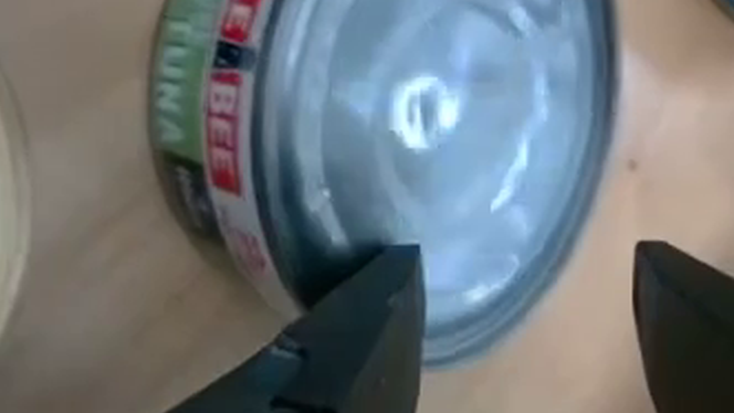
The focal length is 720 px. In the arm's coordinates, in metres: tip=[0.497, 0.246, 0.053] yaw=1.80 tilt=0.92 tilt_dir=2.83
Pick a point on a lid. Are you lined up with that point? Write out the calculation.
Lid: pixel (438, 82)
Where the gripper would land if lowered vertically: (461, 295)
Gap right in the picture ≈ -0.012 m
Gap up in the picture ≈ 0.031 m
Picture right, in the arm's axes = (cos(yaw), sin(yaw)) = (cos(1.80), sin(1.80)) = (-0.227, 0.974)
Picture up, in the arm's axes = (-sin(yaw), cos(yaw)) = (-0.974, -0.227)
Move = gap right × picture right + gap up × picture up = -0.012 × (-0.227, 0.974) + 0.031 × (-0.974, -0.227) = (-0.027, -0.019) m
Target = tip + move = (0.497, 0.246) + (-0.027, -0.019) = (0.470, 0.227) m
Length of the move = √((-0.027)² + (-0.019)²) = 0.033 m
Lined up (within 0.02 m)? 0.033 ≥ 0.02, so no
